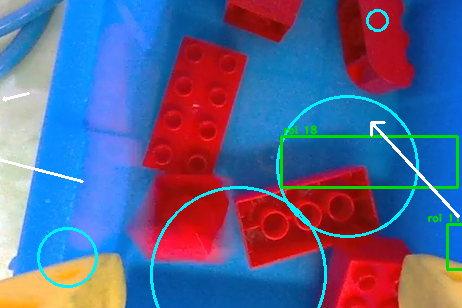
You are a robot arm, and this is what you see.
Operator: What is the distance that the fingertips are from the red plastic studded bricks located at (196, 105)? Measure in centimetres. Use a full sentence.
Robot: The gap between the jaw tips and the red plastic studded bricks located at (196, 105) is about 11.1 centimeters.
